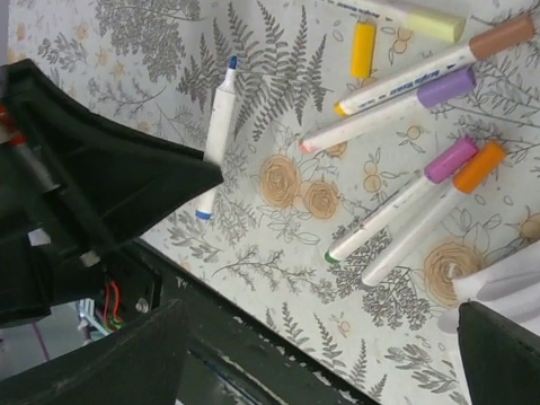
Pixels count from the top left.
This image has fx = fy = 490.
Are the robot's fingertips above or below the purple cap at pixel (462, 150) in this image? below
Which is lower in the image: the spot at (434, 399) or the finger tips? the spot at (434, 399)
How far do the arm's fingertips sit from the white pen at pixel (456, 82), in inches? 6.9 in
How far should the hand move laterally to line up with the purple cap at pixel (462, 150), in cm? 7.6 cm right
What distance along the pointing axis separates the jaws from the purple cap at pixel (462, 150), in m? 0.133 m
